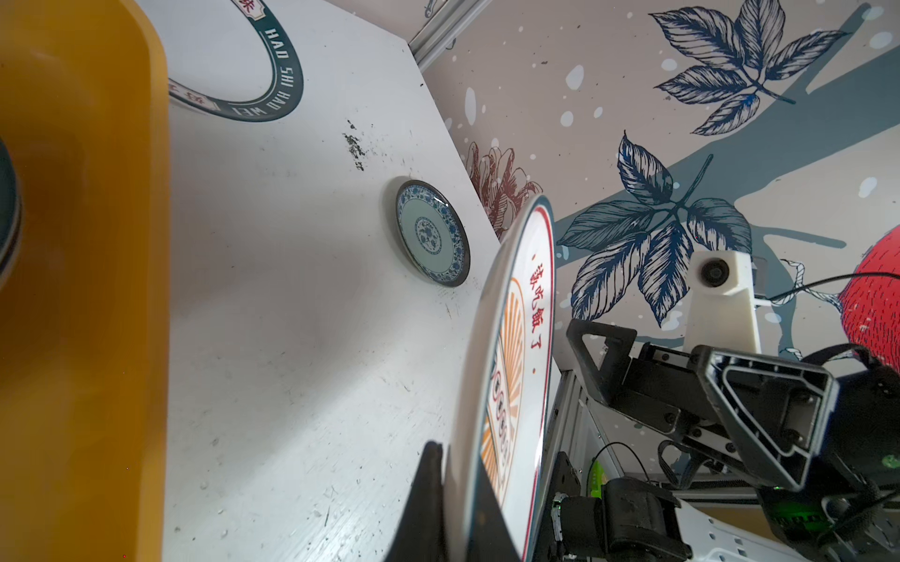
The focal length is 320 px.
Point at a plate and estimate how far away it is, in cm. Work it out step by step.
Pixel: (429, 223)
Edge pixels: (413, 180), (452, 286)
Apparent span = sqrt((452 - 413)^2 + (286 - 180)^2) = 113 px
Physical span ≈ 14.8 cm
Depth = focal length * physical span / apparent span = 320 * 14.8 / 113 = 41.9 cm
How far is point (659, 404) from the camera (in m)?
0.241
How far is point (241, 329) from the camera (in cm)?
22.9
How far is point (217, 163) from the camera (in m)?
0.255
